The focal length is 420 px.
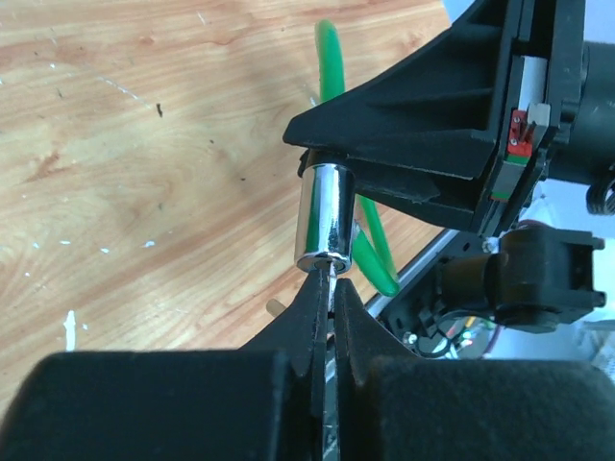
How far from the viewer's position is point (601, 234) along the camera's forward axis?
0.605 m

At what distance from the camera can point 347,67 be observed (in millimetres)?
407

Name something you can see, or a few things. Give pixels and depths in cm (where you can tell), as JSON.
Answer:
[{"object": "chrome lock barrel", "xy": [324, 216], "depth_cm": 15.2}, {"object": "key", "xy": [332, 280]}]

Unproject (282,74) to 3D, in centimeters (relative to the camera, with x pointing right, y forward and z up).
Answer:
(-2.0, 35.9, 13.4)

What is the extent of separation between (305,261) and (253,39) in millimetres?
263

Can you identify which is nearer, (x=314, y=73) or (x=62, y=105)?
(x=62, y=105)

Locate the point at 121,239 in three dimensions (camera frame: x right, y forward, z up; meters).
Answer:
(-0.115, 0.265, -0.006)

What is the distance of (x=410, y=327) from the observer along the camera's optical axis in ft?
1.313

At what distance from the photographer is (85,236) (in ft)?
0.833

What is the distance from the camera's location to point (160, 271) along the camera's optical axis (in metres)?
0.277

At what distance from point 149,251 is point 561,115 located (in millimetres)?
240

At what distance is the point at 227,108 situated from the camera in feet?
1.059

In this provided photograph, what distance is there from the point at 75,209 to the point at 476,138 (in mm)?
227

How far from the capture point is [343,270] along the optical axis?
152mm

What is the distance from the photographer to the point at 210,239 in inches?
11.79

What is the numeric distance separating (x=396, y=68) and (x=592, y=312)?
268mm

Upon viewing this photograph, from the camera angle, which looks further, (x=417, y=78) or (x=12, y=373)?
(x=12, y=373)
